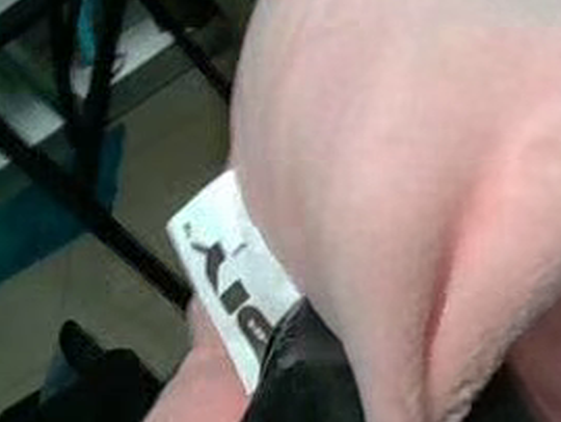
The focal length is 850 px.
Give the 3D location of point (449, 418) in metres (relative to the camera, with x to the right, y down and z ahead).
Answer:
(0.013, 0.017, 0.067)

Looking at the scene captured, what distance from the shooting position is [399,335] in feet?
0.22

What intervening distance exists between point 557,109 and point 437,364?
0.074 feet

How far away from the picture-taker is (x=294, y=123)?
8.7 centimetres

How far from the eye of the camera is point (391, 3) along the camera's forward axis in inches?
3.31

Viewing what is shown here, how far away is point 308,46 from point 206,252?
0.05 meters

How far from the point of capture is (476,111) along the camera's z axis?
7.0 centimetres

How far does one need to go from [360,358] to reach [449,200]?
0.01 meters

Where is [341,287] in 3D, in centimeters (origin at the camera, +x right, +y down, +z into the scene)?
(0.5, 0.7, 7.1)

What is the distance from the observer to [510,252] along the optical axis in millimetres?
66

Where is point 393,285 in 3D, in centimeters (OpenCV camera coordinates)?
(0.9, 0.6, 6.8)

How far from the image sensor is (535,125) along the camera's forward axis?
0.07 meters

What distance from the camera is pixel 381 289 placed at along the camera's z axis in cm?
6.8

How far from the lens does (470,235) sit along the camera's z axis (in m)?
0.07

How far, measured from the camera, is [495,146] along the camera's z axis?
0.223ft
